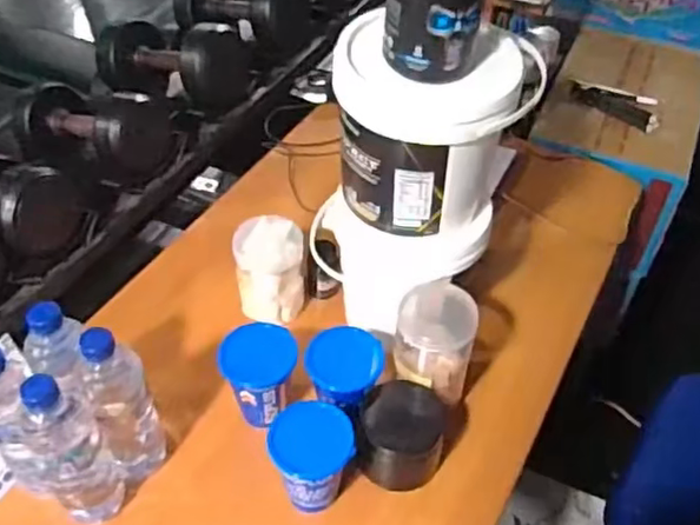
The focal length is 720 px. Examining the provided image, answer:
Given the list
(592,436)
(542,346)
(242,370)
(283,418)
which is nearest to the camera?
(283,418)

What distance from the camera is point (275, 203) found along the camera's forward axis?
1.234 meters

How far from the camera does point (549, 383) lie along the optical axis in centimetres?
95.5

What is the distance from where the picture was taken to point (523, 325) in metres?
0.990

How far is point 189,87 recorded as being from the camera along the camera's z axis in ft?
4.116

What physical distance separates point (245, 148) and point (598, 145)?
66.0 cm

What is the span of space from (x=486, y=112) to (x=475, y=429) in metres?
0.408

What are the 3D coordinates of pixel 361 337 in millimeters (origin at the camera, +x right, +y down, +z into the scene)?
(14, 88, 838)

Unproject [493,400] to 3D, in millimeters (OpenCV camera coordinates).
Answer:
(185, 179, 920)

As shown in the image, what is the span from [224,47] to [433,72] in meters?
0.665

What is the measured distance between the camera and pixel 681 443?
1.221 meters

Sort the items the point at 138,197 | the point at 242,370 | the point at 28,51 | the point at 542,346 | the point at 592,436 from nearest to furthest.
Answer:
1. the point at 242,370
2. the point at 542,346
3. the point at 138,197
4. the point at 592,436
5. the point at 28,51

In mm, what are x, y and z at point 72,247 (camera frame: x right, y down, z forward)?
(-401, -21, 1045)

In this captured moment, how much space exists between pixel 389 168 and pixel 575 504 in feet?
4.141

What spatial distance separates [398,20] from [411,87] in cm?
8.0

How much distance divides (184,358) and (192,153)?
41.5 centimetres

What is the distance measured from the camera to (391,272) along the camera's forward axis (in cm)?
89.2

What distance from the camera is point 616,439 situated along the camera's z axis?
5.446 feet

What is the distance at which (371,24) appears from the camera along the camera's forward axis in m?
0.762

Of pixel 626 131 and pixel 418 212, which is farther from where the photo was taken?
pixel 626 131

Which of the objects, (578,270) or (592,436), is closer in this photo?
(578,270)

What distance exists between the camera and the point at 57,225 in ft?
3.332

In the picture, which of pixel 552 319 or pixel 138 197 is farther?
pixel 138 197
